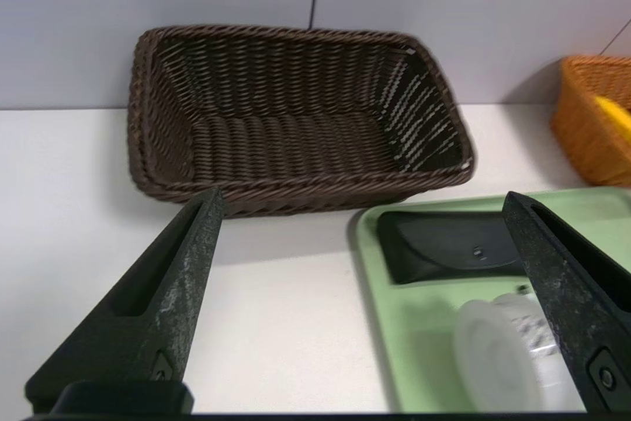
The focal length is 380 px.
Q1. If the black pouch were pushed sideways toward the image's nearest edge, would it go right or left?
[1] right [2] left
A1. 1

Q2. To spot the black pouch near the end of an edge-to-edge sweep of the photo, should the sweep begin at the left or right edge?
[1] right [2] left
A2. 2

